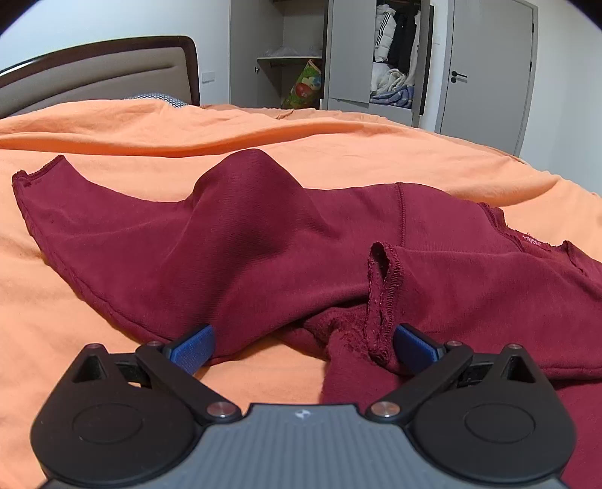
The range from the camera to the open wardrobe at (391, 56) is 2.07m.
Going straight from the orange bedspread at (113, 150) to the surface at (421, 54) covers 2.69m.
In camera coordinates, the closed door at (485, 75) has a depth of 1.76m.
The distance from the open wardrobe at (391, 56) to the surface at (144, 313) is 2.91m.
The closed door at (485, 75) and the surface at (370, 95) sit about 1.18m from each other.
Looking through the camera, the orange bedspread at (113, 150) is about 0.31m away.
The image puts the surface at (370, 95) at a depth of 2.29m.
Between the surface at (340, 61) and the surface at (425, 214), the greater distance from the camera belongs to the surface at (340, 61).
